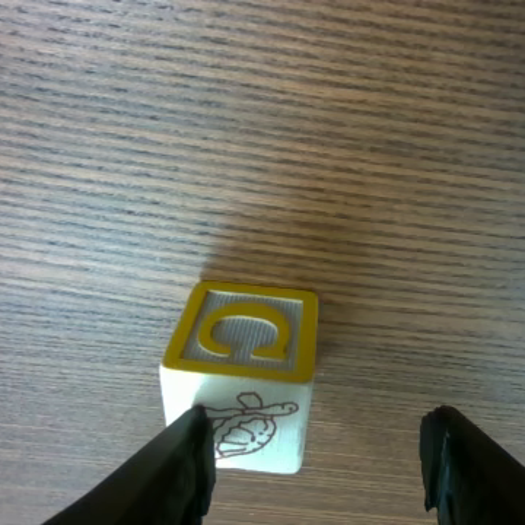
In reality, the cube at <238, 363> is 3 centimetres wide.
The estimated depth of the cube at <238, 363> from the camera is 9 centimetres.
